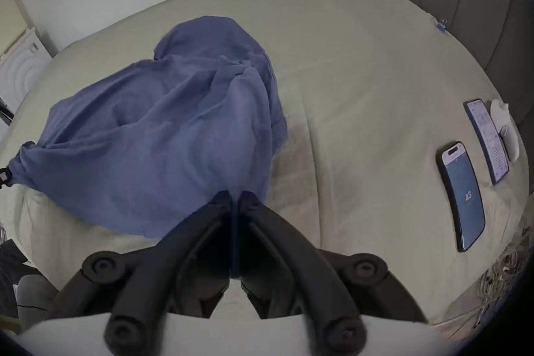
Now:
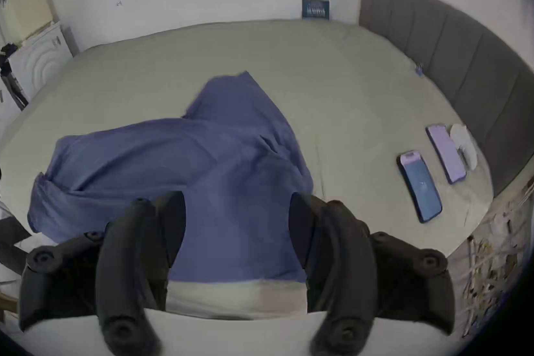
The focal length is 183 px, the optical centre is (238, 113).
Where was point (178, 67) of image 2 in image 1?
[137, 49]
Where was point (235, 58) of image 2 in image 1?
hidden
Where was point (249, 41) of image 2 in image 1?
[224, 5]
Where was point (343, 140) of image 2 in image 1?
[357, 133]
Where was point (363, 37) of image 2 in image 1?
out of view
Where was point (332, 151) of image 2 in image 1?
[339, 156]
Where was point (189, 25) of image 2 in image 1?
[163, 2]
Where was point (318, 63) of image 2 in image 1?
[311, 19]
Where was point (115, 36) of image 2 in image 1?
[90, 29]
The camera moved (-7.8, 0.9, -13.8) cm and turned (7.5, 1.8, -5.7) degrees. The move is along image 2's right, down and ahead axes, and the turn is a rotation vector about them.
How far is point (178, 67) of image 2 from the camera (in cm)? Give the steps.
In image 1: (137, 49)
Lens distortion: too large to triangulate
Depth ≈ 60.1 cm
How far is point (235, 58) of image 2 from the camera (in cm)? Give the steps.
In image 1: hidden, so can't triangulate
Depth ≈ 60.3 cm
